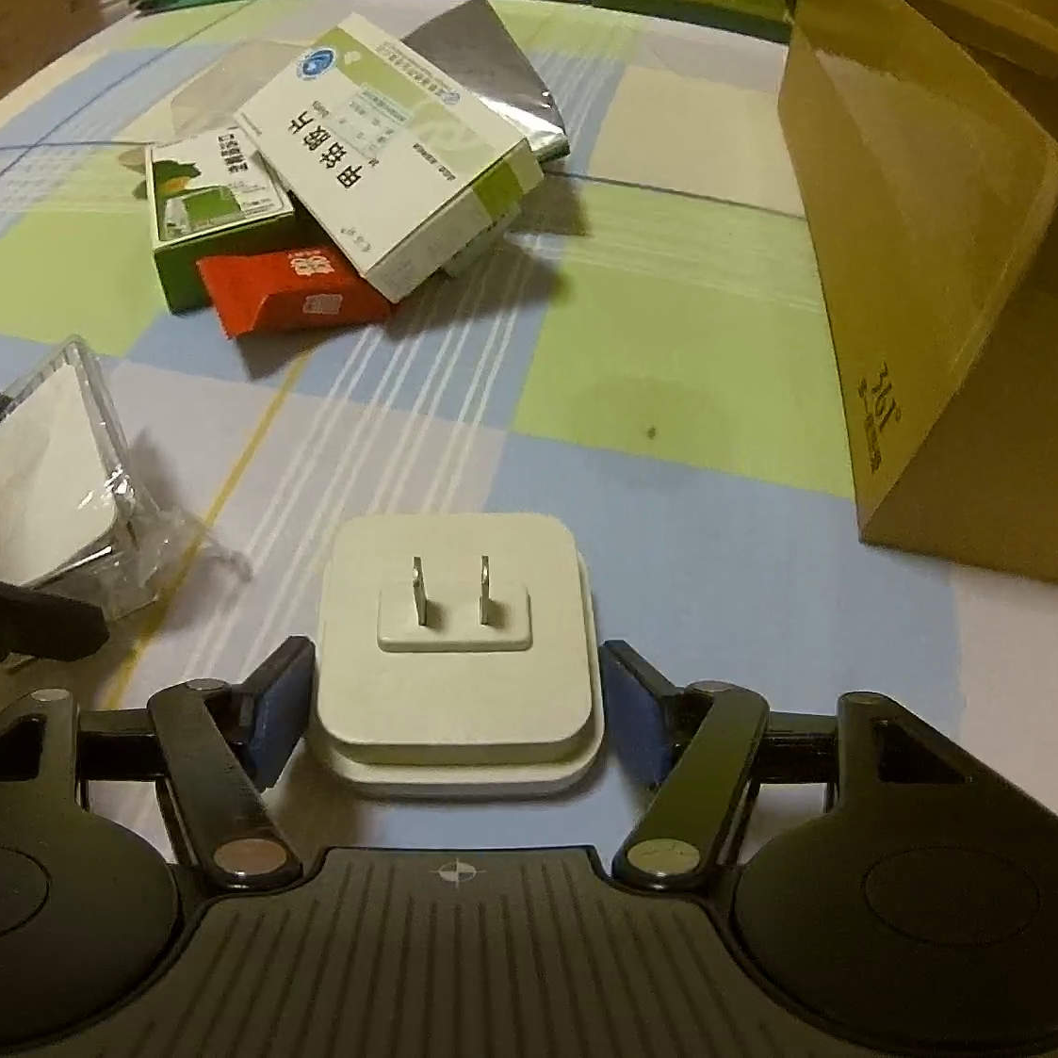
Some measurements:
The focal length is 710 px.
Rebuilding this photo as paper cutout layers, should the red packet at x=287, y=290 be placed behind the white plug adapter?
Answer:
Yes.
Pick the item nearer the photo's left edge: the white plug adapter or the red packet at x=287, y=290?
Answer:
The red packet.
Suppose the picture is mirrored left-to-right. Is the red packet at x=287, y=290 then to the right or left of the white plug adapter?
Answer:
Right.
Which would a tape measure from the camera show a bigger reading for, the white plug adapter or the red packet at x=287, y=290?
Answer:
The red packet.
